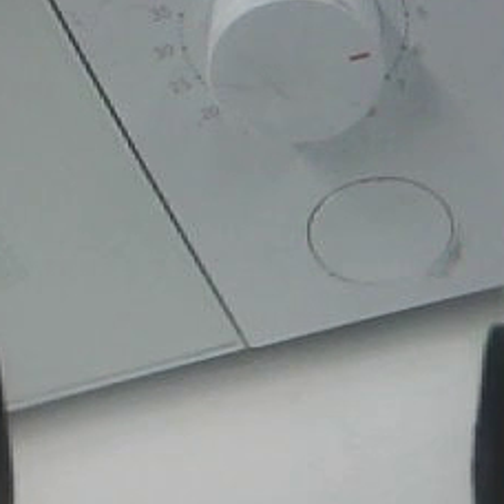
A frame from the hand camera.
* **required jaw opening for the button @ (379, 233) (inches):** 1.4
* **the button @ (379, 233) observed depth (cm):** 26.6
